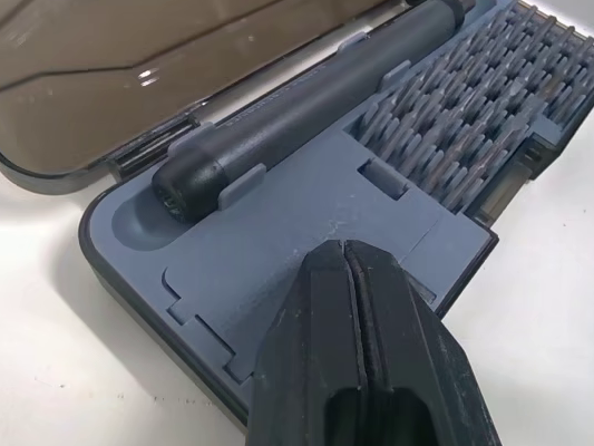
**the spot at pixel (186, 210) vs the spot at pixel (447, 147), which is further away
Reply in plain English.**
The farther one is the spot at pixel (447, 147).

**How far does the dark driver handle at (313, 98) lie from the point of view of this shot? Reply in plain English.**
Roughly 130 millimeters.

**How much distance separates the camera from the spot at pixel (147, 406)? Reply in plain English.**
Its depth is about 97 millimeters.

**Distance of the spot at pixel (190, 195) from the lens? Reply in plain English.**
The spot at pixel (190, 195) sits about 108 millimeters away.

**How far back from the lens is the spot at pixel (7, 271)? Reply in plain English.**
I'd say 108 millimeters.

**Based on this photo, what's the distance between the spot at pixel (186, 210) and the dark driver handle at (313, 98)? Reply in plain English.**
Looks like 51 millimeters.

